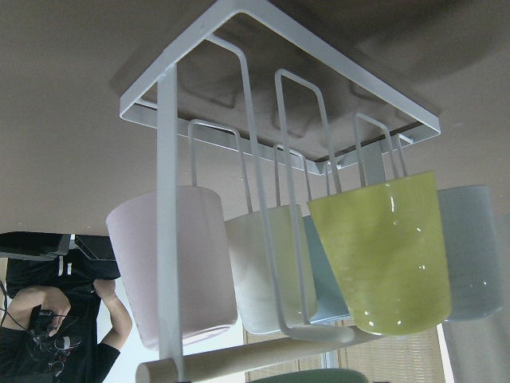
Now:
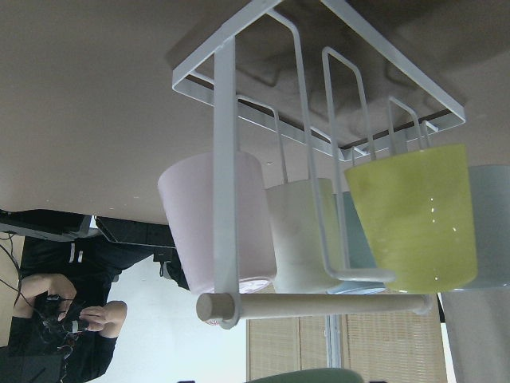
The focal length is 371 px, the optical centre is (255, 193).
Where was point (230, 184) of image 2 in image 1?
[172, 233]
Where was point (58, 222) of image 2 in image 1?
[35, 242]
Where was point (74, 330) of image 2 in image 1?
[66, 346]
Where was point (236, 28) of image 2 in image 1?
[176, 55]
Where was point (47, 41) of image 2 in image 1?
out of view
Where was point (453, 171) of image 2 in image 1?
[421, 204]
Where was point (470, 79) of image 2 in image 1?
[442, 91]
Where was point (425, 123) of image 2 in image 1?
[398, 135]
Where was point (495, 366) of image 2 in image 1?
[491, 359]
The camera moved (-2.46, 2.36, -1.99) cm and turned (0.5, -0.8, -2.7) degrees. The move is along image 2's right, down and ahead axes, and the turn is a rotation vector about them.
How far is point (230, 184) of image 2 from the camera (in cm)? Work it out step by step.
Same point in image 1: (172, 233)
Lens distortion: small
With the camera's turn undone = (172, 233) rotated by (-0.5, 0.8, 2.7) degrees = (175, 232)
Parallax in x = 175 − 230 = -55 px
Pixels from centre = 175 − 255 = -80 px
Depth = (focal length × move right − pixels from centre × move ahead) ÷ parallax = (371 × (-2.46) − (-80) × (-1.99)) ÷ (-55) = (-912.66 − 159.2) ÷ (-55) = -1071.86 ÷ (-55) = 19.5 cm
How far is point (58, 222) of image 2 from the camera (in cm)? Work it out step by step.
Same point in image 1: (35, 242)
Lens distortion: small
With the camera's turn undone = (35, 242) rotated by (-0.5, 0.8, 2.7) degrees = (40, 235)
Parallax in x = 40 − 58 = -18 px
Pixels from centre = 40 − 255 = -215 px
Depth = (focal length × move right − pixels from centre × move ahead) ÷ parallax = (371 × (-2.46) − (-215) × (-1.99)) ÷ (-18) = (-912.66 − 427.85) ÷ (-18) = -1340.51 ÷ (-18) = 74.5 cm
